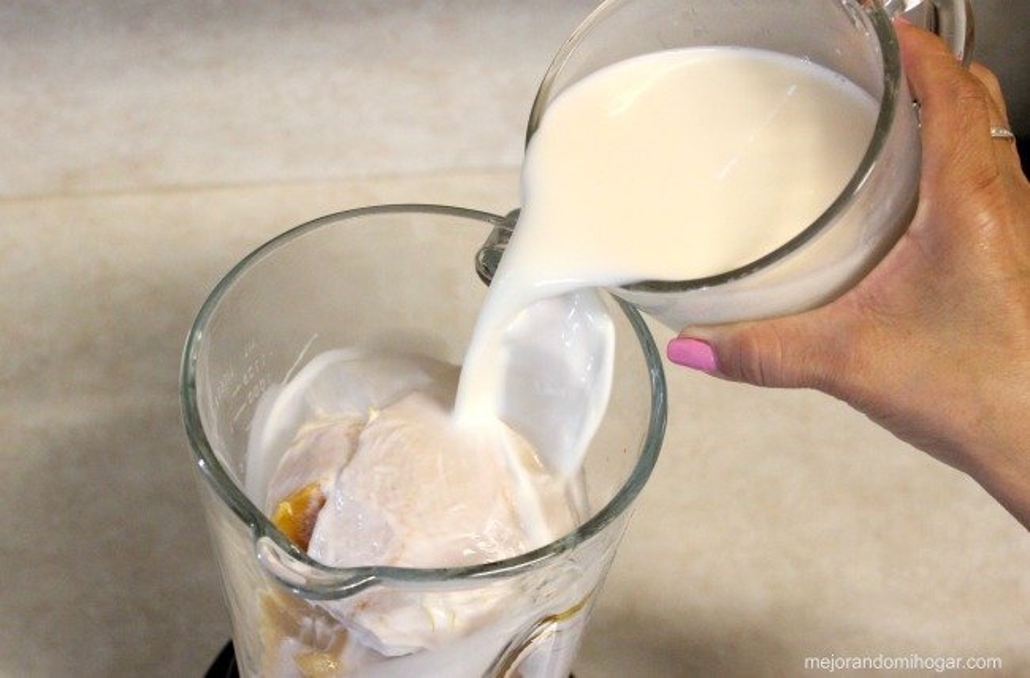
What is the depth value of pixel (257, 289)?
66.1 cm

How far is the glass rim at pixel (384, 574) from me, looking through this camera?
56.3 cm

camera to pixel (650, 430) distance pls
62.3 cm

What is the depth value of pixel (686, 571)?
80.2 cm

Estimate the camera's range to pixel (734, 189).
60.1 cm

